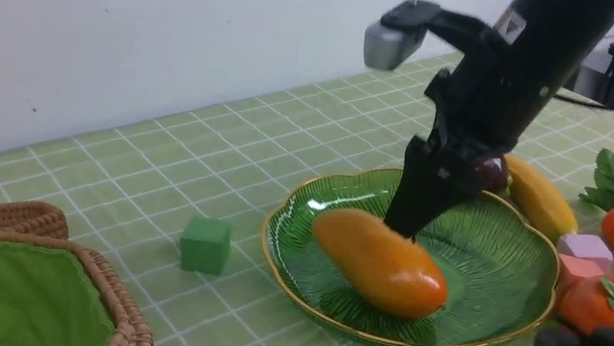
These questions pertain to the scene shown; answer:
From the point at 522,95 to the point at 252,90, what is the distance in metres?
0.507

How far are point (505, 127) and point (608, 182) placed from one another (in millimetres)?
305

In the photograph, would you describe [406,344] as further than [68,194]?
No

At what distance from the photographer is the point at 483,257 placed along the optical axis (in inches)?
24.88

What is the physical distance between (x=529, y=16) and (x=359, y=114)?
0.479m

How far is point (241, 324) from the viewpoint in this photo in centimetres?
54.0

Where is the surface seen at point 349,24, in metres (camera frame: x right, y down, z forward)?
(0.057, -0.198, 0.927)

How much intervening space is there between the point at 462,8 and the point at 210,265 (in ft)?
2.095

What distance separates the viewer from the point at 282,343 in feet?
1.721

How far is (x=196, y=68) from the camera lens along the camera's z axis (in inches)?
32.76

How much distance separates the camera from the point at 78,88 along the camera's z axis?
30.04 inches

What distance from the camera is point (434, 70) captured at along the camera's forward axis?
1.034 metres

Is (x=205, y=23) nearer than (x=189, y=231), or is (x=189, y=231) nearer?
(x=189, y=231)

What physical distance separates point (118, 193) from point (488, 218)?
0.366 meters

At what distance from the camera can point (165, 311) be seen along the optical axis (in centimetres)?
54.8

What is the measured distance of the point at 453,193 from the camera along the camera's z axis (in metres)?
0.472

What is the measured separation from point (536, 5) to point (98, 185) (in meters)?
0.472

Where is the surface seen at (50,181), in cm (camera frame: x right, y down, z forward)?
(-26.3, 0.9, 71.1)

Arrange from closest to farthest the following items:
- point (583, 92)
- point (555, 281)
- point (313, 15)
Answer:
point (555, 281) → point (313, 15) → point (583, 92)

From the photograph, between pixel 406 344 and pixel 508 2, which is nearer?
pixel 406 344

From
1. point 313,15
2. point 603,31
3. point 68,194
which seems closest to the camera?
point 603,31

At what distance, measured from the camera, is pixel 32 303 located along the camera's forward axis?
41.9 centimetres

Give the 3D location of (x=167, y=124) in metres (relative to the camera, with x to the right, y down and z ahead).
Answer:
(-0.170, -0.059, 0.846)
